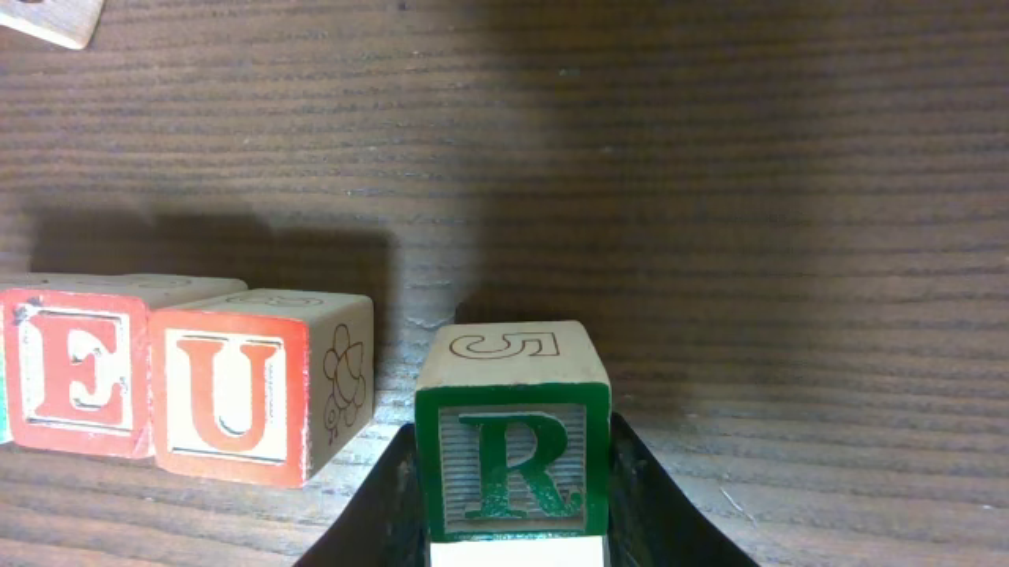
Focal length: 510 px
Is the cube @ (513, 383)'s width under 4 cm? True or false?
True.

